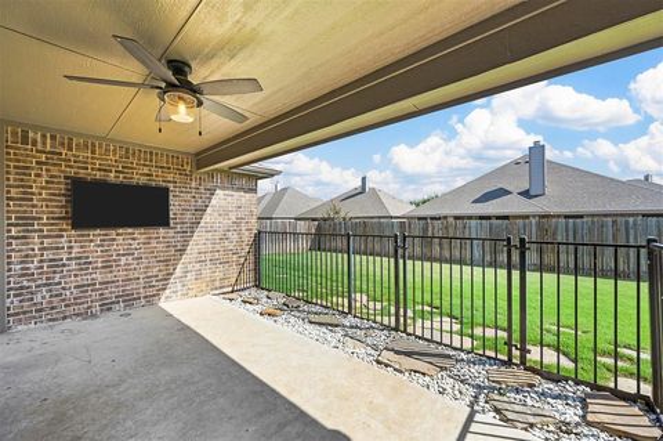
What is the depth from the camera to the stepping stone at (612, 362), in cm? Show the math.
Opposite edges: (597, 359), (629, 364)
True size across the view ≈ 31.4 cm
Size in the image = √((629 − 597)² + (364 − 359)²) = 32 px
Focal length ≈ 290 px
Depth = focal length × true size / size in the image = 290 × 31.4 / 32 = 284.6 cm
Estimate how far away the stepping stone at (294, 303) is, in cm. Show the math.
Opposite edges: (283, 301), (302, 306)
True size across the view ≈ 31.7 cm
Size in the image = √((302 − 283)² + (306 − 301)²) = 20 px
Depth = focal length × true size / size in the image = 290 × 31.7 / 20 = 459.6 cm
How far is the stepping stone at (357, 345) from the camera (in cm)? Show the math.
Opposite edges: (343, 341), (366, 349)
True size across the view ≈ 26.1 cm
Size in the image = √((366 − 343)² + (349 − 341)²) = 24 px
Depth = focal length × true size / size in the image = 290 × 26.1 / 24 = 315.4 cm
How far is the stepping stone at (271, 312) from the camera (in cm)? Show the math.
Opposite edges: (260, 311), (283, 313)
True size across the view ≈ 33.8 cm
Size in the image = √((283 − 260)² + (313 − 311)²) = 23 px
Depth = focal length × true size / size in the image = 290 × 33.8 / 23 = 426.2 cm
